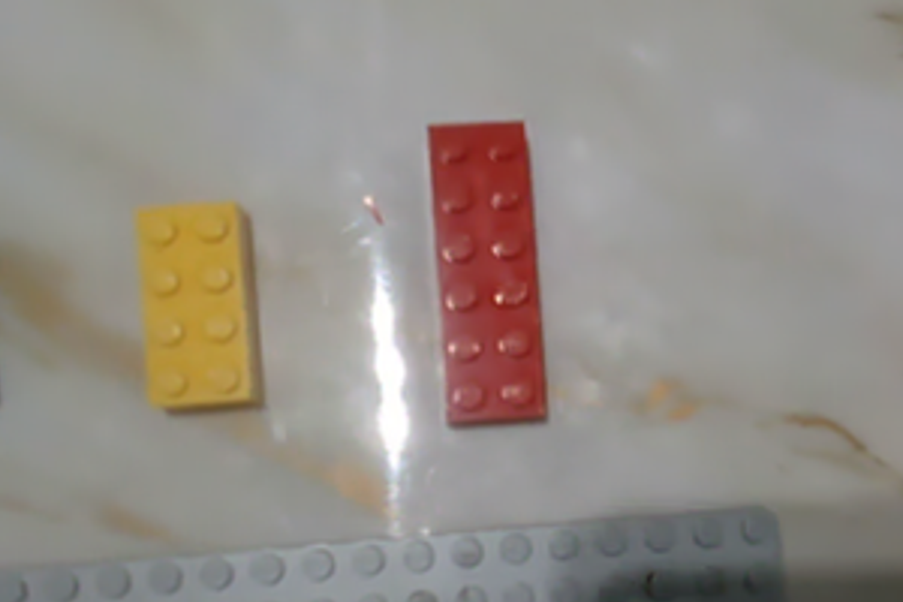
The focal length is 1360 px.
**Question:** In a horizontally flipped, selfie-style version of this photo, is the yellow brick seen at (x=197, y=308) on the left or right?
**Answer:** right

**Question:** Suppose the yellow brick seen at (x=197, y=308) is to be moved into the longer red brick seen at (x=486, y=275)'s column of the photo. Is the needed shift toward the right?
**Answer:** yes

